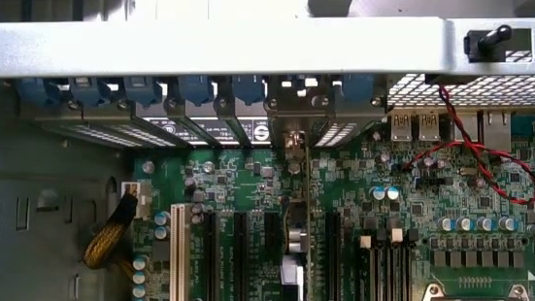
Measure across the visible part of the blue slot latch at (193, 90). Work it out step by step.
Actual size ≈ 1.2 cm
Edge pixels: (180, 92), (213, 88)
Apparent size = √((213 - 180)² + (92 - 88)²) = 33 px
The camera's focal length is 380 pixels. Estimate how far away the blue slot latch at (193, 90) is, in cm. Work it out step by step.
Distance from the camera = focal length · actual size / apparent size = 380 · 1.2 / 33 = 13.8 cm
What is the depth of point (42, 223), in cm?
17.6
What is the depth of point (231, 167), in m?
0.264
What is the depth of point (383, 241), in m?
0.241
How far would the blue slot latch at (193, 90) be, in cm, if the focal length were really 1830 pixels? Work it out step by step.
Distance from the camera = focal length · actual size / apparent size = 1830 · 1.2 / 33 = 66.5 cm
